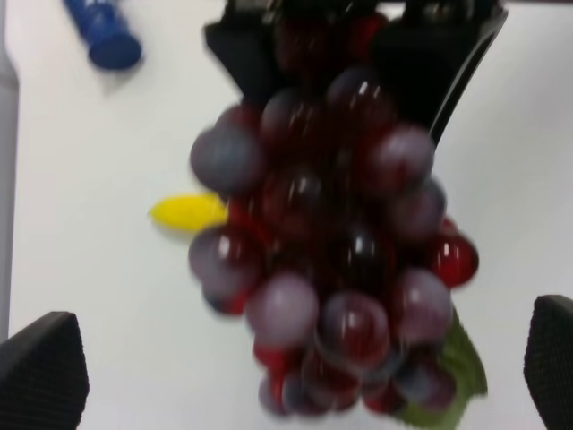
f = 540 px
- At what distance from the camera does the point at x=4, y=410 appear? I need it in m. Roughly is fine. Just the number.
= 0.09
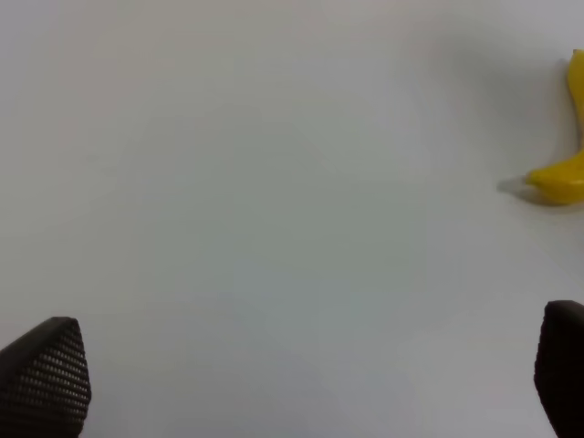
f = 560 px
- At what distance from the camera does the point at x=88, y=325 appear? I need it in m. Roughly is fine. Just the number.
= 0.37
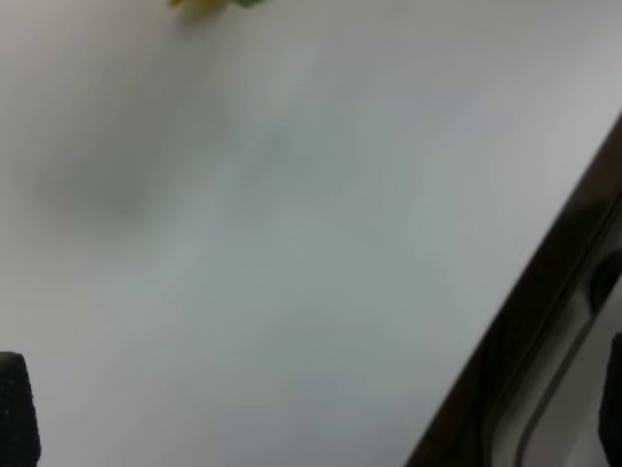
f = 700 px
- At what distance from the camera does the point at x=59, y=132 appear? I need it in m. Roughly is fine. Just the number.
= 0.42
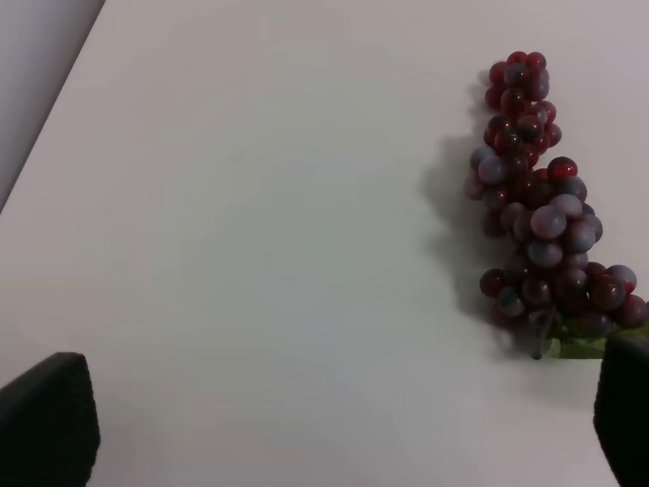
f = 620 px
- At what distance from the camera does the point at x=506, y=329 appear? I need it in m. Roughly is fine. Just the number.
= 0.39
